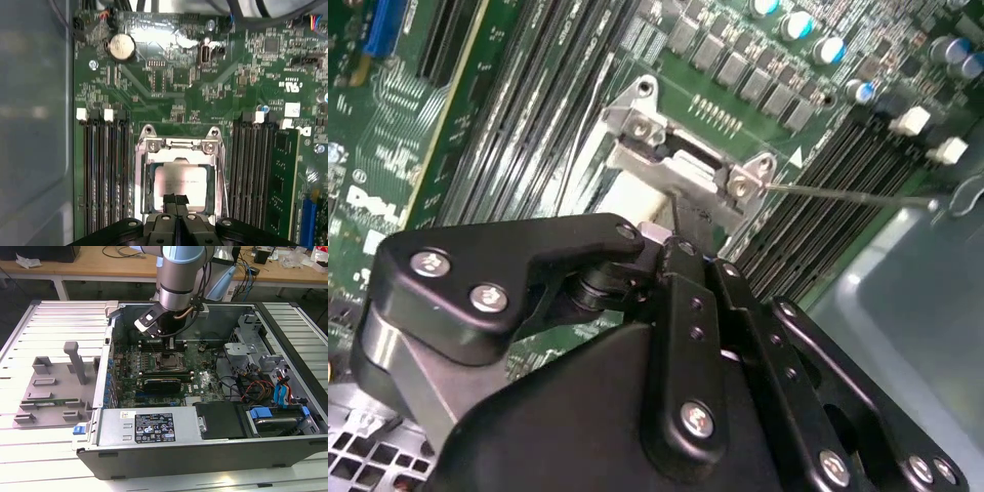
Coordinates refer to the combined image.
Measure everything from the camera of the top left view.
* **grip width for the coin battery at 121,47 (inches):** 0.8
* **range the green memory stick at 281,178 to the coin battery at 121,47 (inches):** 6.4
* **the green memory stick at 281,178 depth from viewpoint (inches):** 6.2
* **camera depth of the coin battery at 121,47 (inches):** 6.4
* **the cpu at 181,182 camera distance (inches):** 6.7
